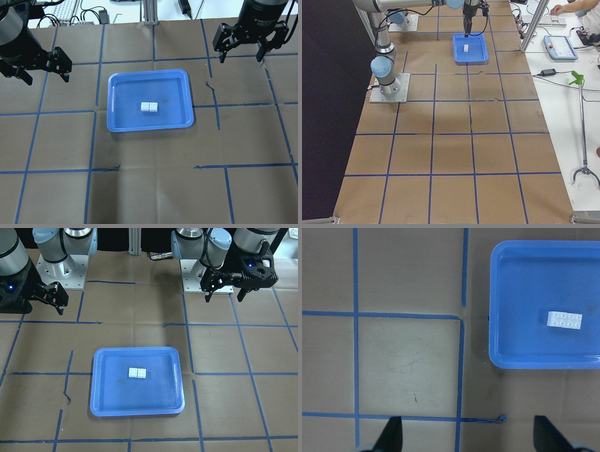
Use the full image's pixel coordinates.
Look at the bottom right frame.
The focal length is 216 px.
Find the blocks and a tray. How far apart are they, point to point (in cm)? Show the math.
Blocks: at (565, 319), depth: about 46.3 cm
Tray: at (497, 359), depth: about 46.3 cm
Difference in the image plane: about 16.8 cm
Depth difference = 46.3 - 46.3 = 0.0 cm
Straight-line distance = sqrt(difference in the image plane^2 + depth difference^2) = sqrt(16.8^2 + 0.0^2) = 16.8 cm
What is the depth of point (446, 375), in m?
0.502
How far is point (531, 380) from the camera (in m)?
0.501
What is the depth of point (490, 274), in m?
0.477
